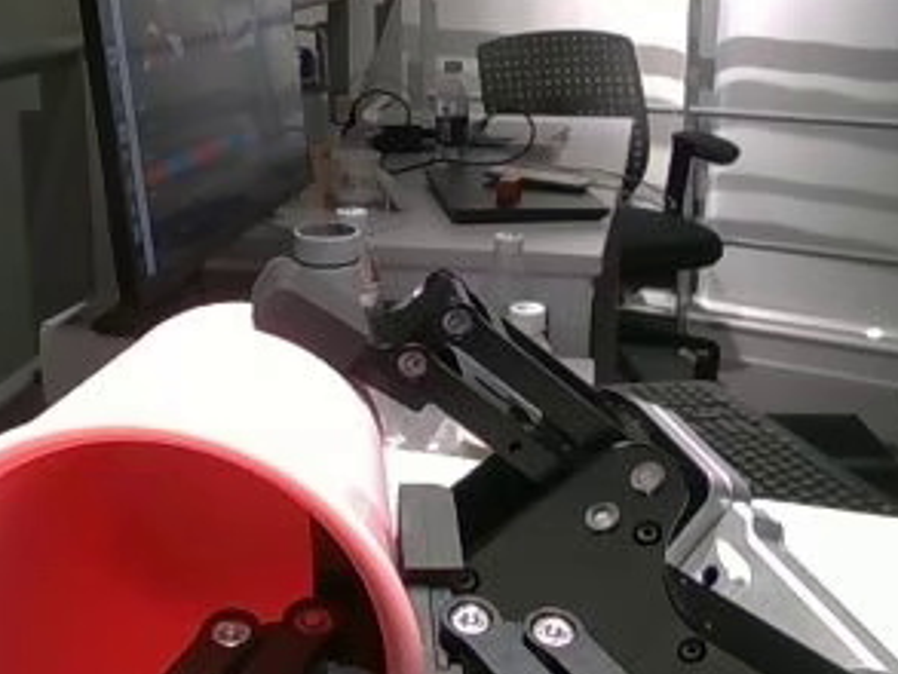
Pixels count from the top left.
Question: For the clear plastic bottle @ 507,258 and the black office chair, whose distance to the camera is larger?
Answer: The black office chair.

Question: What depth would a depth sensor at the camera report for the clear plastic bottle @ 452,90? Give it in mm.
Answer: 2585 mm.

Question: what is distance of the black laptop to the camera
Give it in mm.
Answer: 1782 mm.

